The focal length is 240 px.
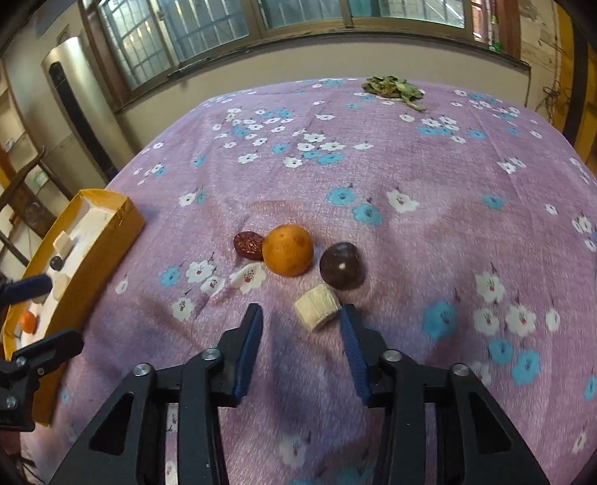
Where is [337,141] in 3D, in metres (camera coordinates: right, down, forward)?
(0.044, -0.116, 0.251)

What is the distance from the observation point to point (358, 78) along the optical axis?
0.413 m

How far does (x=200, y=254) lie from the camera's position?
0.600 ft

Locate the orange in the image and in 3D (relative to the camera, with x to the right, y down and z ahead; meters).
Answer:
(288, 250), at (-0.006, 0.005, 0.135)

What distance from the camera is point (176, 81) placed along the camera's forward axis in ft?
3.576

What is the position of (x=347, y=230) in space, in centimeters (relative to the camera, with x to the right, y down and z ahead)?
(3.4, -0.8, 16.0)

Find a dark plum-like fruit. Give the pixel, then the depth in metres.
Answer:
[342, 266], 0.129 metres

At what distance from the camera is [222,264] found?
170 mm

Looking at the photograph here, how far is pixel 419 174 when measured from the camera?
0.191 m

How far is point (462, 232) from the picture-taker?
14.2 cm

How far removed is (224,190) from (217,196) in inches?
0.39

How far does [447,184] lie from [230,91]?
1.333 metres

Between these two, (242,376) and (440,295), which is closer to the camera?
(242,376)

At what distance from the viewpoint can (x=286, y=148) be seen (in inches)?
10.29

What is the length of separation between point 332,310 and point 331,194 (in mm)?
105

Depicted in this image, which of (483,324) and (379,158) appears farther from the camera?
(379,158)

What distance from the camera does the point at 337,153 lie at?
0.232m

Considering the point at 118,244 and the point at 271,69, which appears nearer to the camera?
the point at 118,244

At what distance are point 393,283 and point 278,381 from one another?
0.282 ft

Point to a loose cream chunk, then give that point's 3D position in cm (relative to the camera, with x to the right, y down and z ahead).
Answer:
[318,306], at (1.0, 3.1, 11.3)
